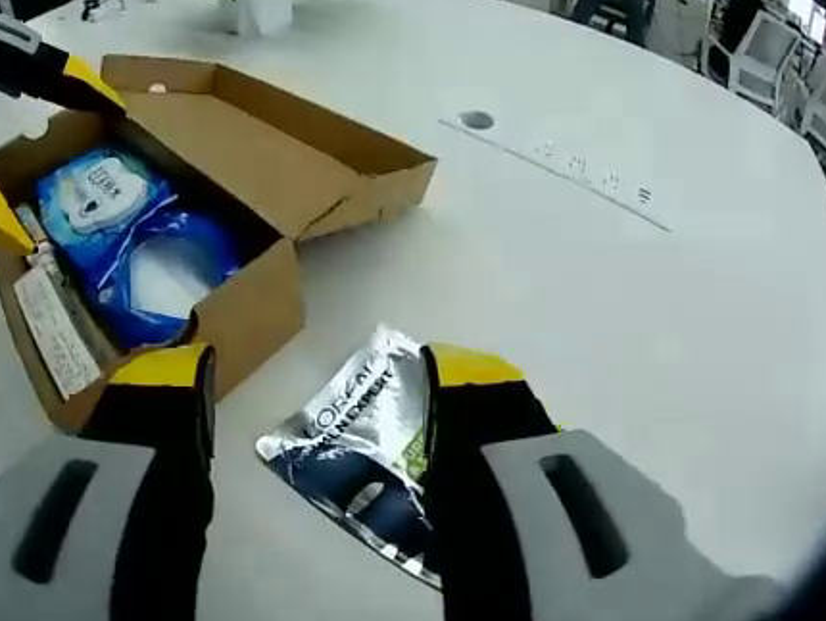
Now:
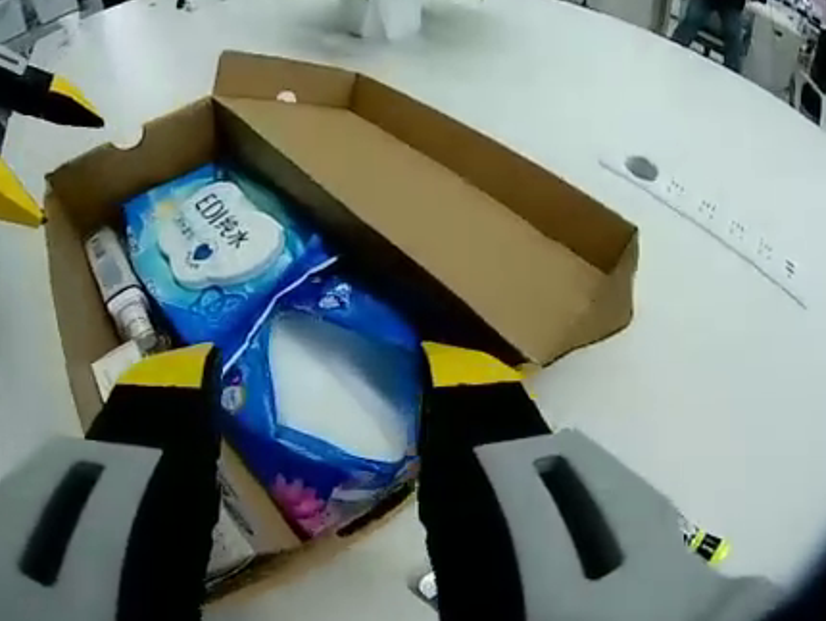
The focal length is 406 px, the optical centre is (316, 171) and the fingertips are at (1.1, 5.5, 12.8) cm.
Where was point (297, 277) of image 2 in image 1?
[149, 210]
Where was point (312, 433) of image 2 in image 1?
[151, 310]
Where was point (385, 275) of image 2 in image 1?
[210, 203]
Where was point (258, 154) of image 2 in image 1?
[133, 134]
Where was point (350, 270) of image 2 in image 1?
[189, 203]
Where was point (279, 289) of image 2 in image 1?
[137, 219]
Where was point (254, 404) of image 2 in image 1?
[117, 296]
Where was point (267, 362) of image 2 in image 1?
[128, 267]
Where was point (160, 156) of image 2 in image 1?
[62, 142]
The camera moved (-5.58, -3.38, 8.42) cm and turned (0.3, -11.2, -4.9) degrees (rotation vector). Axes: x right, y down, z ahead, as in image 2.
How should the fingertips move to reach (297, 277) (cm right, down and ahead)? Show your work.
Match in image 1: (149, 210)
Lens distortion: small
With the camera's turn undone = (149, 210) rotated by (-0.3, 11.2, 4.9) degrees = (233, 200)
Shift in y = 200 - 277 = -77 px
Pixels from centre = 200 - 171 = 29 px
Depth = (focal length * move down - pixels from centre * move ahead) / shift = (406 * (-3.38) - 29 * 8.42) / (-77) = (-1372.28 - 244.18) / (-77) = -1616.46 / (-77) = 21.0 cm
Right of the camera = (x - centre x) * depth / focal length = (297 - 316) * 21.0 / 406 = -1.0 cm
Down from the camera = (y - centre y) * depth / focal length = (277 - 171) * 21.0 / 406 = 5.5 cm
From the fingertips = (right, down, depth) - fingertips = (-1.0, 5.5, 21.0) - (1.1, 5.5, 12.8) = (-2.1, 0.0, 8.2) cm
Would the fingertips close on that exact spot? no
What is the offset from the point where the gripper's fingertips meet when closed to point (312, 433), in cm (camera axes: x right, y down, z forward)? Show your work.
Match in image 1: (151, 310)
Lens distortion: too large to triangulate
Estimated depth: about 14.0 cm
Right of the camera: about -0.2 cm
Down from the camera: about 10.6 cm
From the fingertips = (right, down, depth) - fingertips = (-0.2, 10.6, 14.0) - (1.1, 5.5, 12.8) = (-1.3, 5.1, 1.2) cm
Would the fingertips close on that exact spot? no
